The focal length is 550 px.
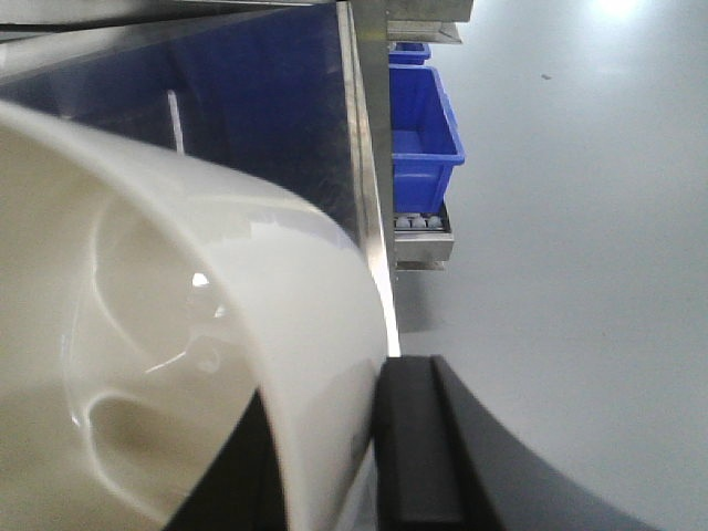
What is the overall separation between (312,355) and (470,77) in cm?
207.6

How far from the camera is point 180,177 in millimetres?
94

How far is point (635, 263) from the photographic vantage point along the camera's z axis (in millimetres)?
1300

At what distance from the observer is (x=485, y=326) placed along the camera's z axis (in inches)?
47.40

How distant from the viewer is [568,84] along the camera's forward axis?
195.3 cm

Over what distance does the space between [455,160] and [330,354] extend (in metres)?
1.09

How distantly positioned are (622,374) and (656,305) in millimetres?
207

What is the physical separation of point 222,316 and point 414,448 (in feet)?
0.28

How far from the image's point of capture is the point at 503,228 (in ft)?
4.68

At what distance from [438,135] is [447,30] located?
1.639ft

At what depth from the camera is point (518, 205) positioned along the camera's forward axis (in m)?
1.49

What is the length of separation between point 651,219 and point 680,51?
1.20 meters

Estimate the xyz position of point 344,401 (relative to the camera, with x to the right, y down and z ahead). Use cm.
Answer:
(-0.2, 2.6, 9.5)

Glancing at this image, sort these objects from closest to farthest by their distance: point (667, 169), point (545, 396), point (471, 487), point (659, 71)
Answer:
point (471, 487), point (545, 396), point (667, 169), point (659, 71)

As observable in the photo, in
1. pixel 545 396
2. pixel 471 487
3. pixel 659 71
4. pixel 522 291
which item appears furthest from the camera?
pixel 659 71

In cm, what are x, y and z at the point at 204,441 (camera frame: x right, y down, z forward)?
(-4.3, 5.5, 15.7)

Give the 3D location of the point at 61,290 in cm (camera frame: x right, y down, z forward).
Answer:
(-8.3, 1.2, 15.7)

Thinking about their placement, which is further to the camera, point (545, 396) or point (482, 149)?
point (482, 149)

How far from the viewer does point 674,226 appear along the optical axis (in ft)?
4.71

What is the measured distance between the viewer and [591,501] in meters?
0.07

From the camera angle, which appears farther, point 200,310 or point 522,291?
point 522,291

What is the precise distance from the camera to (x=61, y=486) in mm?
148

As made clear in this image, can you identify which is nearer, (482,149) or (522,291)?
(522,291)
